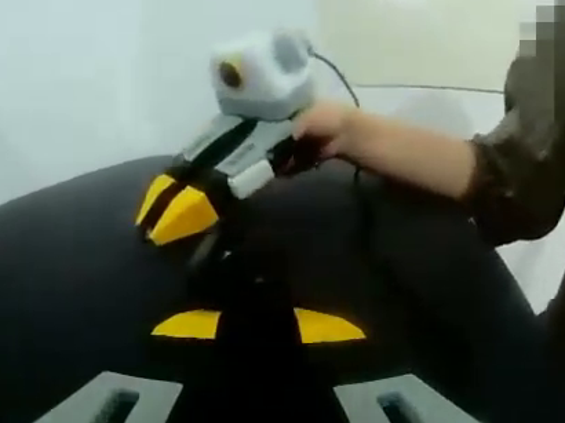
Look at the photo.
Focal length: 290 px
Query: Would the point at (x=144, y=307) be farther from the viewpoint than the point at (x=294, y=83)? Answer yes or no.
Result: no
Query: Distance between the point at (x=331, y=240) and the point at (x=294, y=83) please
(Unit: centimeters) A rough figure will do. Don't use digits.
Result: twelve centimetres
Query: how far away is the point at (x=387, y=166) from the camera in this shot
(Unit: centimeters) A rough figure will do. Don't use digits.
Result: twenty-eight centimetres
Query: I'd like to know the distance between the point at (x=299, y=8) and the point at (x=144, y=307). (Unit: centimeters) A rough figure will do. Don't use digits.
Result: sixty-five centimetres
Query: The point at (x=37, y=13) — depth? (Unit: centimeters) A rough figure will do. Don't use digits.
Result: thirty-three centimetres
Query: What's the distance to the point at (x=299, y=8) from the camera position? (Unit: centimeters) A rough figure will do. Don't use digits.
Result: fifty-four centimetres
